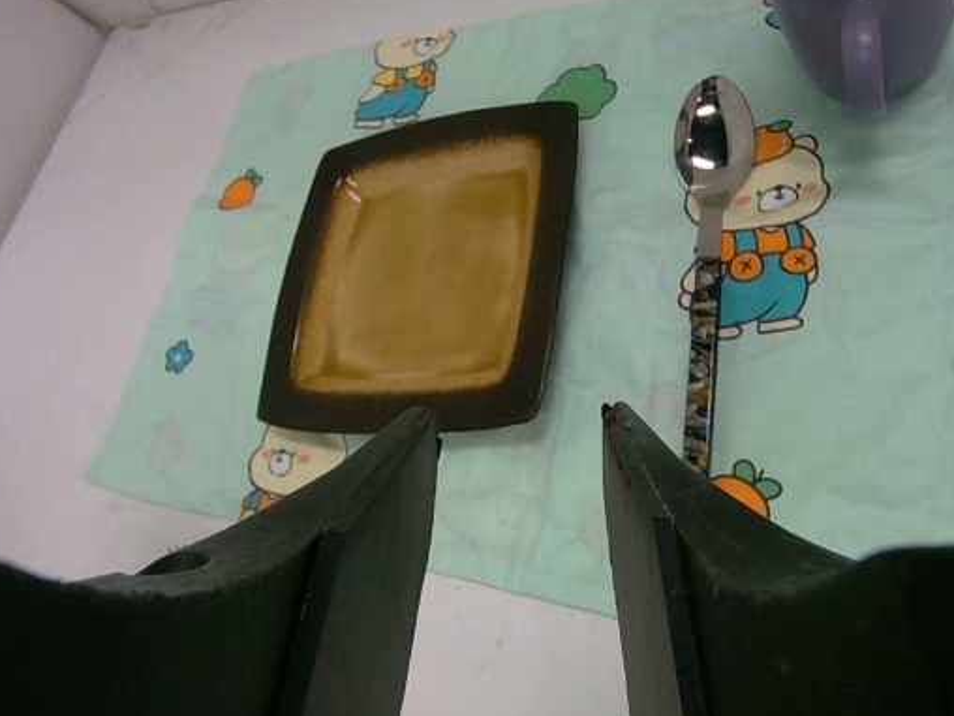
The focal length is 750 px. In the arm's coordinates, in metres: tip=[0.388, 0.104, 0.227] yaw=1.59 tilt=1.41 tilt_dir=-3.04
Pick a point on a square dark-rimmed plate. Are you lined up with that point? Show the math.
Square dark-rimmed plate: pixel (421, 282)
Where the gripper would land, going straight down: (747, 582)
Offset right in the image ≈ -0.165 m
Offset up in the image ≈ 0.183 m
Image right, in the arm's axes = (cos(yaw), sin(yaw)) = (cos(1.59), sin(1.59)) = (-0.019, 1.000)
Image up, in the arm's axes = (-sin(yaw), cos(yaw)) = (-1.000, -0.019)
Move = offset right × image right + offset up × image up = -0.165 × (-0.019, 1.000) + 0.183 × (-1.000, -0.019) = (-0.180, -0.168) m
New position = tip + move = (0.388, 0.104) + (-0.180, -0.168) = (0.208, -0.064) m
Distance to move = √((-0.180)² + (-0.168)²) = 0.246 m
Lined up (within 0.02 m)? 0.246 ≥ 0.02, so no
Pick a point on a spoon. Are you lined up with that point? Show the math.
Spoon: pixel (714, 130)
Where the gripper would land, going straight down: (747, 582)
Offset right in the image ≈ 0.021 m (measured parallel to the ground, though from here the point appears left of the landing spot)
Offset up in the image ≈ 0.210 m
Image right, in the arm's axes = (cos(yaw), sin(yaw)) = (cos(1.59), sin(1.59)) = (-0.019, 1.000)
Image up, in the arm's axes = (-sin(yaw), cos(yaw)) = (-1.000, -0.019)
Move = offset right × image right + offset up × image up = 0.021 × (-0.019, 1.000) + 0.210 × (-1.000, -0.019) = (-0.210, 0.017) m
New position = tip + move = (0.388, 0.104) + (-0.210, 0.017) = (0.178, 0.121) m
Distance to move = √((-0.210)² + 0.017²) = 0.211 m
Lined up (within 0.02 m)? 0.211 ≥ 0.02, so no
